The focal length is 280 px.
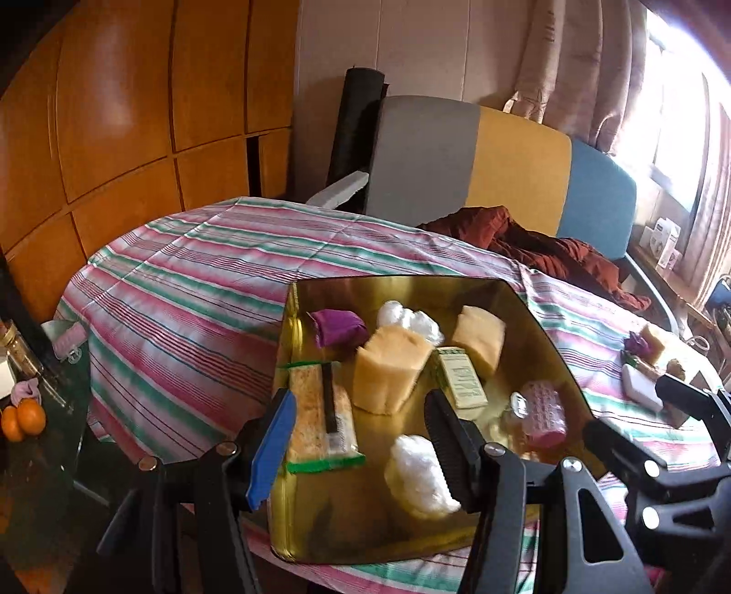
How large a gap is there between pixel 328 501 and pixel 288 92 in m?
1.524

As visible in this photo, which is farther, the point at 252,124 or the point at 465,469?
the point at 252,124

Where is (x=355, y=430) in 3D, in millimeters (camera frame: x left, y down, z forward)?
(4, 99, 237)

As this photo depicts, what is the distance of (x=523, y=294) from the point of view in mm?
405

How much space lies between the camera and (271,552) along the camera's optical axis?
15.0 centimetres

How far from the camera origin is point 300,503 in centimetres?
18.4

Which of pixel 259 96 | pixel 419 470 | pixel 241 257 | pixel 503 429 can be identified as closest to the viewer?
pixel 419 470

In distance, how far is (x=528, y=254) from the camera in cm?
55.5

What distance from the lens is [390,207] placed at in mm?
1029

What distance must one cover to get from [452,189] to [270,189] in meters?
0.801

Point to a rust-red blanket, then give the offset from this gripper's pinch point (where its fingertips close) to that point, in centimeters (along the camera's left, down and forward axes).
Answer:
[548,251], offset (-46.6, -20.2, 43.5)

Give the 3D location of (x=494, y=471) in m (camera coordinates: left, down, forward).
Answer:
(-0.039, 0.044, 0.066)

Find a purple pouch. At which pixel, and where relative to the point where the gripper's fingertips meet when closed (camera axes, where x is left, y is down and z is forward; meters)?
(338, 327), offset (0.021, -0.027, 0.160)

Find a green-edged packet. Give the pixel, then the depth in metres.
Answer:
(318,414), 0.222 metres

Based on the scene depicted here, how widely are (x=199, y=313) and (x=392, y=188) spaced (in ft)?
2.909

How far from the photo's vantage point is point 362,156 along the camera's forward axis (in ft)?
3.344

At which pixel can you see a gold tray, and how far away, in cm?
[411,286], 33.7 cm

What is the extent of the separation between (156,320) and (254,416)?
226 mm

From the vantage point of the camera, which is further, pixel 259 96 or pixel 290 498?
pixel 259 96

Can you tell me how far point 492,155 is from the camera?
807mm

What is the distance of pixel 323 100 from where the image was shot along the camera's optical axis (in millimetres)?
1061
